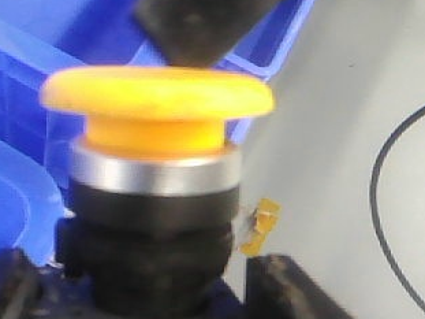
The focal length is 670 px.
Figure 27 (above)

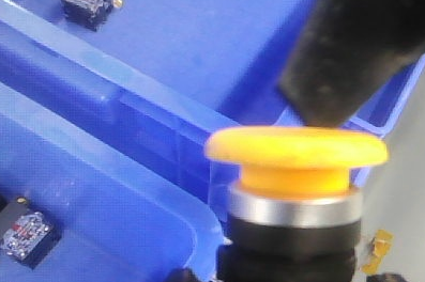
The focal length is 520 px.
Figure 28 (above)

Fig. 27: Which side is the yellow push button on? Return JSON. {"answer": "left"}
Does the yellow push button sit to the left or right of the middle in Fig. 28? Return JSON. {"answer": "right"}
